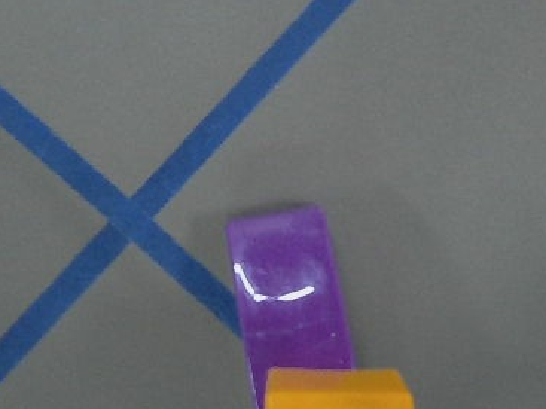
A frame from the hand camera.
[INFO] depth to the purple block located at [283, 296]: 21 cm
[INFO] pixel [60, 5] depth (from camera): 22 cm
[INFO] camera depth of pixel [274, 72]: 23 cm
[INFO] pixel [34, 89] z distance from camera: 22 cm
